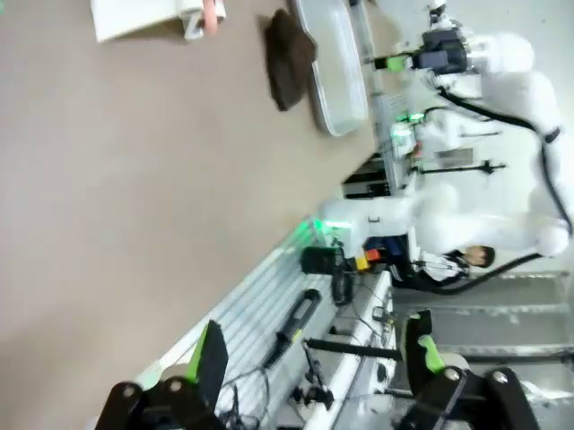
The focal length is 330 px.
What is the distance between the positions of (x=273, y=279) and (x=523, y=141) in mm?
3434

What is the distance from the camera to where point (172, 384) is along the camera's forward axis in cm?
8.8

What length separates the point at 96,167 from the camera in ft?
0.875

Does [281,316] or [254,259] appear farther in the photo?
[281,316]

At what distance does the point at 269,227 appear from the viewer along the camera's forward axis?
0.511 meters

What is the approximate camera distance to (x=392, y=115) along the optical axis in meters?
2.038

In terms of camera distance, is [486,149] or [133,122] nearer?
[133,122]

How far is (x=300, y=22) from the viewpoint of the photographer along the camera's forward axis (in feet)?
1.850

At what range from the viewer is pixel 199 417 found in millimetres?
78

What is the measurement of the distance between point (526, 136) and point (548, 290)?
1861 mm

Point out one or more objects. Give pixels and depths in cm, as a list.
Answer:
- table [135, 198]: 30.7 cm

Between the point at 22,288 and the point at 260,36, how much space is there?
49.6 cm

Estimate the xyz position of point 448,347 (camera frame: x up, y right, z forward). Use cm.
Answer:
(-129.8, 164.9, 286.6)

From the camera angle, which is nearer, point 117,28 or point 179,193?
point 117,28

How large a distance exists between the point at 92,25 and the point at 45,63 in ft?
0.224

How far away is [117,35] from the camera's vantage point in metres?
0.256

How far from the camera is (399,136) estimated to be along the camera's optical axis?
196.8 centimetres

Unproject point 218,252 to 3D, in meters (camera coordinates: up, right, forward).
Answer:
(-0.042, -0.088, 0.412)
